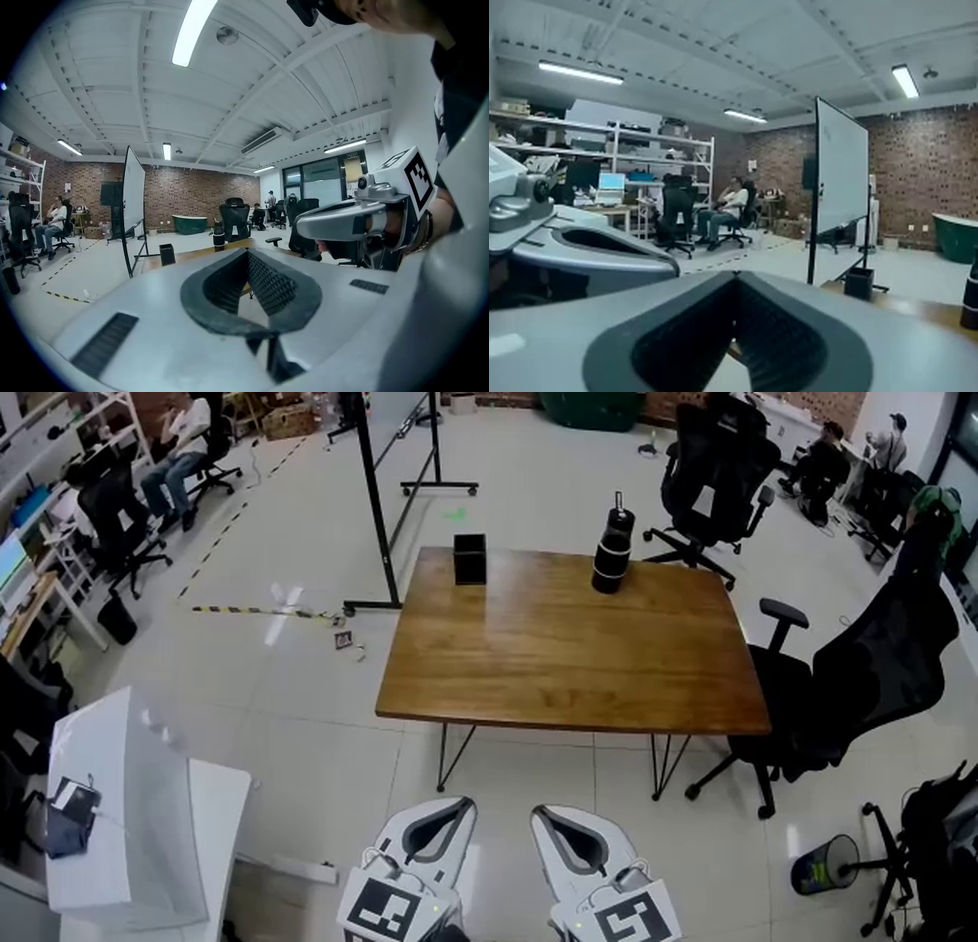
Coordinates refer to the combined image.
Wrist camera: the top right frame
Looking at this photo, what's the depth of pixel (924, 257)?
3.17 m
Along the camera's optical axis, how much farther is pixel (661, 65) than the pen holder located at (864, 282)?
2.58 m
Which is nearer to us in this shot, pixel (758, 170) or pixel (613, 150)?
pixel (613, 150)
What margin of depth does pixel (799, 257) have over pixel (615, 179)?
0.52 m
